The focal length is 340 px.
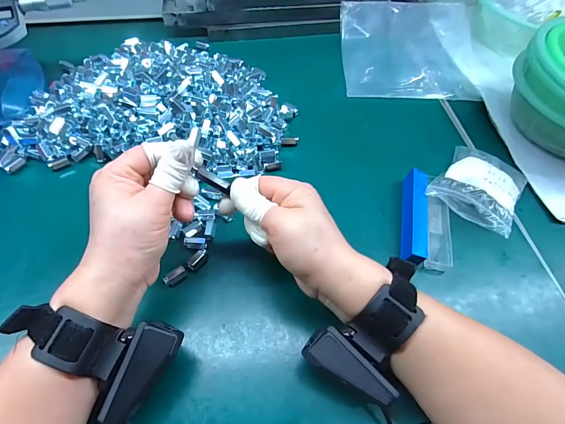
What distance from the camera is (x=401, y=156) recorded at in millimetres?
426

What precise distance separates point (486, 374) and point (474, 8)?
56.8 cm

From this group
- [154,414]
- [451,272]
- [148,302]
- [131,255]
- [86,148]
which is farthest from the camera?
[86,148]

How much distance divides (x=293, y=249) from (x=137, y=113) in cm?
26.1

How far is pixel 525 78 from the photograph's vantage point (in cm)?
42.2

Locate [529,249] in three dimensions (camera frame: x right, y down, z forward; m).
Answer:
(0.252, 0.040, 0.359)

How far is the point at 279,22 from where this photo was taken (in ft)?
1.805

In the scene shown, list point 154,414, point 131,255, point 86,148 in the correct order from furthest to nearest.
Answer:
point 86,148, point 154,414, point 131,255

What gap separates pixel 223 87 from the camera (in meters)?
0.436

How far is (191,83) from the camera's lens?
420 mm

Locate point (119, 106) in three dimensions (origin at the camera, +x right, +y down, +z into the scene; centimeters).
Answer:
(-18.6, -11.9, 38.8)

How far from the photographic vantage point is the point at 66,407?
0.204m

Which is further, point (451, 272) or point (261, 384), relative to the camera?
point (451, 272)

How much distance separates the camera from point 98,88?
0.402 meters

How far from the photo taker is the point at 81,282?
21.6 cm

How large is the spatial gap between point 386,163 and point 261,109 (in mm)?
164

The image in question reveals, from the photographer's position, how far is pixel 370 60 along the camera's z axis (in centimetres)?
51.9

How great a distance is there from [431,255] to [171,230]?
0.860ft

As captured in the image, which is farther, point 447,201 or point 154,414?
point 447,201

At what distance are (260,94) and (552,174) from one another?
36.6 centimetres

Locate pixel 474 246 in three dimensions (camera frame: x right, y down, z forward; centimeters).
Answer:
(19.5, 3.6, 35.4)

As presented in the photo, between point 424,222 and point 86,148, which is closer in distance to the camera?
point 424,222

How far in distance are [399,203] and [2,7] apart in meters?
0.500
